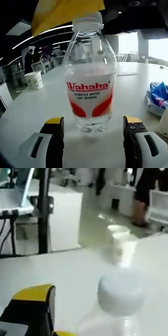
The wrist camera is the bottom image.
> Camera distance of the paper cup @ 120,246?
Roughly 44.9cm from the viewpoint.
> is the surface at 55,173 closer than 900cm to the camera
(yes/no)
Yes
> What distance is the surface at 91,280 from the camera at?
Around 40.8cm.
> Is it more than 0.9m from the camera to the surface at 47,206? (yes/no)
No
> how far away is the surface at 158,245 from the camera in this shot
About 62.9cm.
